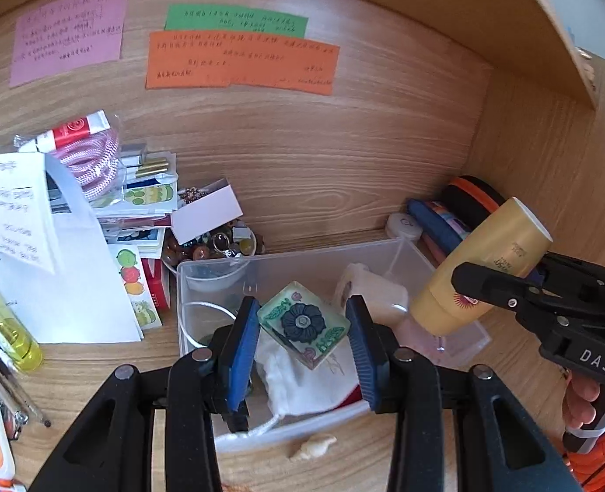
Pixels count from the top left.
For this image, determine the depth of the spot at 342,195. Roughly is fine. 38 centimetres
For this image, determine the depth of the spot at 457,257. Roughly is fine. 15 centimetres
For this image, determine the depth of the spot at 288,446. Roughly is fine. 18 centimetres
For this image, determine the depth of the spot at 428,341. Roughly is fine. 21 centimetres
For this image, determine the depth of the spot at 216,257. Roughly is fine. 26 centimetres
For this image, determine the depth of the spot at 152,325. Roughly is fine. 24 centimetres
